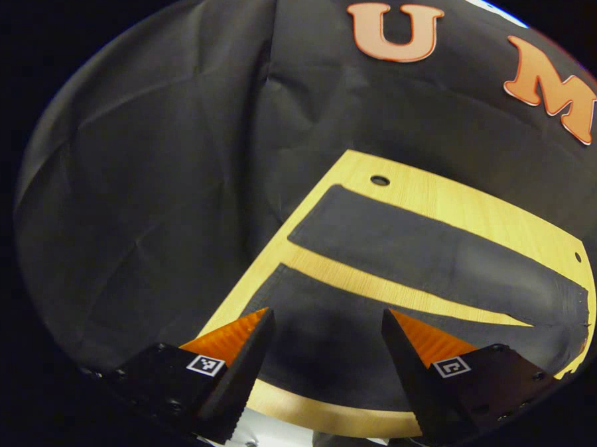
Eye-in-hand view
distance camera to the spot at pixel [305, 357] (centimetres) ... 25.7
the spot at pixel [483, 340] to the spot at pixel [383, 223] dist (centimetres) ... 37.0
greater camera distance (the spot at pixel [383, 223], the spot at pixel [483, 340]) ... spot at pixel [383, 223]
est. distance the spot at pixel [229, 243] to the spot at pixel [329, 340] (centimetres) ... 79.2
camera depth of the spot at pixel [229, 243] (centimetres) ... 96.9
